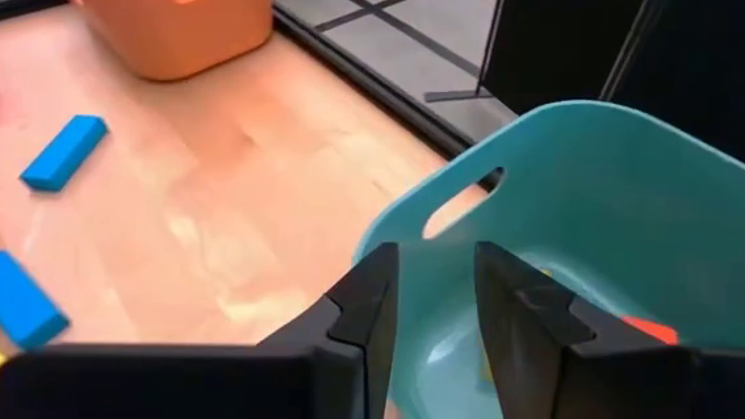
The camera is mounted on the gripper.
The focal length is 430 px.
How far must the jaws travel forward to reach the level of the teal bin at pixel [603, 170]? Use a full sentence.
The teal bin at pixel [603, 170] lies ahead of the gripper tips, along the gripper axis, by 13.4 centimeters.
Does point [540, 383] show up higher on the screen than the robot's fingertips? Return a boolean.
False.
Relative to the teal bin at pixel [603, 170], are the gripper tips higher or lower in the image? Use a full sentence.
The gripper tips are lower in the image.
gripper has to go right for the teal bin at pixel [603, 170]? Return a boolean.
true
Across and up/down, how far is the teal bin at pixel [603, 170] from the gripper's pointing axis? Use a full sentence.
The alignment correction needed for the teal bin at pixel [603, 170] in the gripper's frame is 10.7 centimeters to the right and 2.1 centimeters down.
